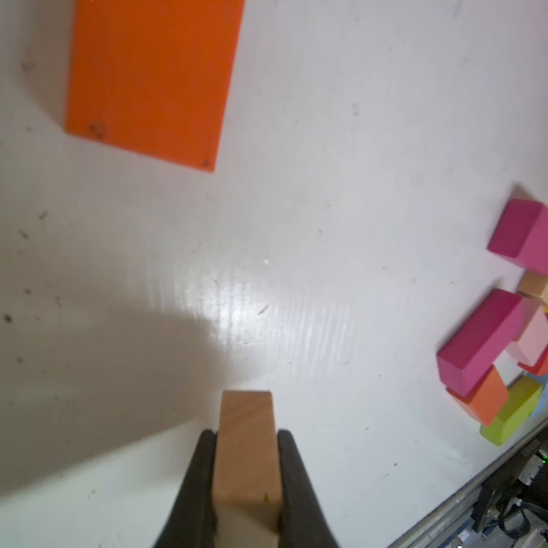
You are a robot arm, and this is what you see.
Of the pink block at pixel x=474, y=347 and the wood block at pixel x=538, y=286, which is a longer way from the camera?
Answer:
wood block
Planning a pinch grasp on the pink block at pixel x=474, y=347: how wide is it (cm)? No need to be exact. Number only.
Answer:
3
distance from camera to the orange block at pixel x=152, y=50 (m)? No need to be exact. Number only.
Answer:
0.06
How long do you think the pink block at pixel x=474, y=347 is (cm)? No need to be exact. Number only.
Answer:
7
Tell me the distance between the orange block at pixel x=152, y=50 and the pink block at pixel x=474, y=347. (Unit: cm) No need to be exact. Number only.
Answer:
20
